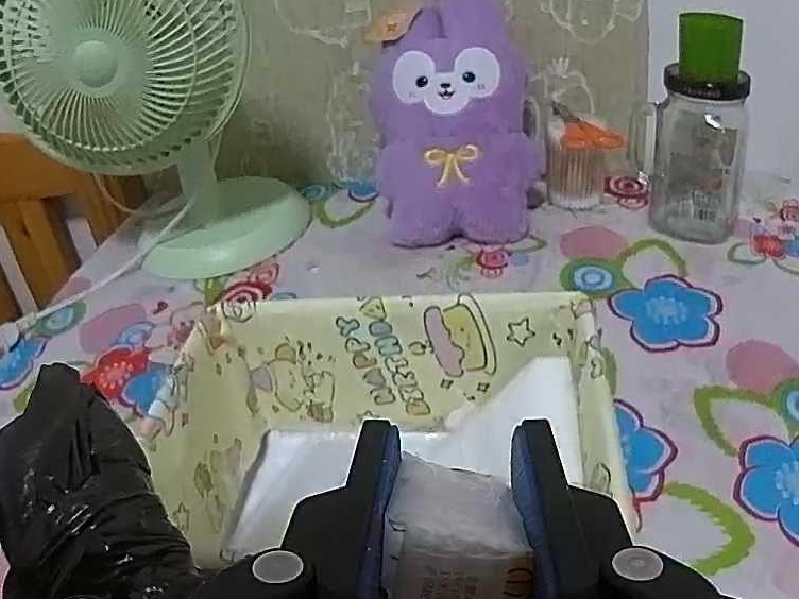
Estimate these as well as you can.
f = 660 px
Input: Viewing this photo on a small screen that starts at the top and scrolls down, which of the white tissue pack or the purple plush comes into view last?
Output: The white tissue pack
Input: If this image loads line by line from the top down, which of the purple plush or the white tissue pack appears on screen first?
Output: The purple plush
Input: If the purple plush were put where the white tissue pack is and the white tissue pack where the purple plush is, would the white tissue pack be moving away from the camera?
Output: Yes
